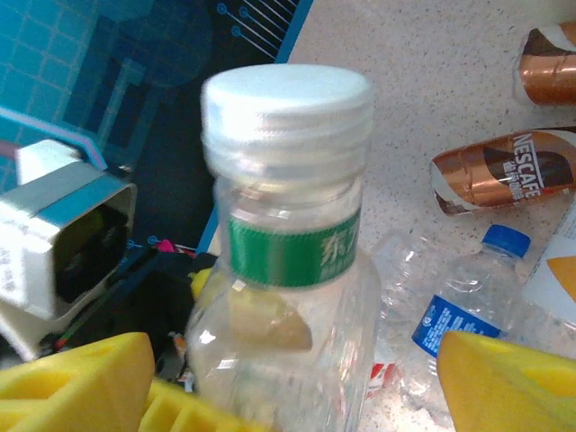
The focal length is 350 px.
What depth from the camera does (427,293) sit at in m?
0.335

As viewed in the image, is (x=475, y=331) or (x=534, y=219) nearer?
(x=475, y=331)

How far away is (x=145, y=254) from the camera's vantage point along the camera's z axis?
0.190 metres

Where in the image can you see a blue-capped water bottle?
[463, 298]

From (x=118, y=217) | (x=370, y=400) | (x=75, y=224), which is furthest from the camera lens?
(x=370, y=400)

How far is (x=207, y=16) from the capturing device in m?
0.612

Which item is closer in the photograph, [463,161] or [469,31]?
[463,161]

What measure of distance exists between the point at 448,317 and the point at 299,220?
0.223 metres

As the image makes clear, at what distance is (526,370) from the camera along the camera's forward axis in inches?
2.73

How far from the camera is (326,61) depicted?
1.832 feet

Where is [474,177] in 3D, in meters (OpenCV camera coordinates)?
(0.142, -0.032, 0.269)

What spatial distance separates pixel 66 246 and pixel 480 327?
258 millimetres

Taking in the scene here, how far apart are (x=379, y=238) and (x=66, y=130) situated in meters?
0.509

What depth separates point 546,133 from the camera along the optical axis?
24.8cm

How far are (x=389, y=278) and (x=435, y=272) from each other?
5.1 cm

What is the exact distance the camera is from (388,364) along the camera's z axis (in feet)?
1.131

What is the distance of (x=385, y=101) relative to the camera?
0.441 meters

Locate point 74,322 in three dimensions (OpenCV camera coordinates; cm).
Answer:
(-9.1, 4.4, 14.8)
